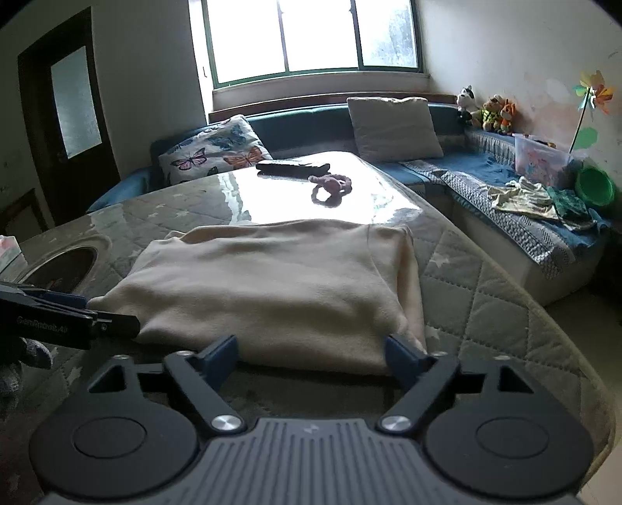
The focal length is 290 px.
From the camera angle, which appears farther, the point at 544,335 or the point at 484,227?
the point at 484,227

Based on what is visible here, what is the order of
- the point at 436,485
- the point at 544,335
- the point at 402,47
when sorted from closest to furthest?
the point at 436,485, the point at 544,335, the point at 402,47

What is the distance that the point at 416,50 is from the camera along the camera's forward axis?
208.5 centimetres

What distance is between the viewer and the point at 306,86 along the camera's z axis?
213.6cm

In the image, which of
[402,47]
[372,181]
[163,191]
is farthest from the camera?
[402,47]

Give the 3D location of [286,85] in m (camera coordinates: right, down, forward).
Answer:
(-0.211, -1.571, 2.104)

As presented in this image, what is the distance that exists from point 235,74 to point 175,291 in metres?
2.633

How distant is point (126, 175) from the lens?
5.697 feet

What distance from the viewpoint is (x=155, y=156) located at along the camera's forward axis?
5.205 ft

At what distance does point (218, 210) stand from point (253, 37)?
2.509m

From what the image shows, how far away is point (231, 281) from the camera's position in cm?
21.2

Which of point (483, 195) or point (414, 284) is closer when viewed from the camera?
point (414, 284)

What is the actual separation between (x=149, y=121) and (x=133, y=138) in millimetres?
169

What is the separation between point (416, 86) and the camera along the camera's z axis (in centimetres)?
222.2

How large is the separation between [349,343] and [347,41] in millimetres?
2859

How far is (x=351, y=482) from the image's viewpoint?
41 millimetres

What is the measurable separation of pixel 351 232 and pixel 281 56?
8.595 ft

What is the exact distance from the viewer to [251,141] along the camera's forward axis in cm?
153.2

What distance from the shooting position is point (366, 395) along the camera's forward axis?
0.486 feet

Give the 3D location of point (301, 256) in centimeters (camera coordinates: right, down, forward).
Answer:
(-0.8, -1.0, 23.2)

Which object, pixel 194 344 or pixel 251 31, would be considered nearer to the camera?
pixel 194 344

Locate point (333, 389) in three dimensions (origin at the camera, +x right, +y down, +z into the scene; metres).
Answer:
(0.013, 0.069, 0.155)

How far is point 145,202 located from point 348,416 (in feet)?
1.871
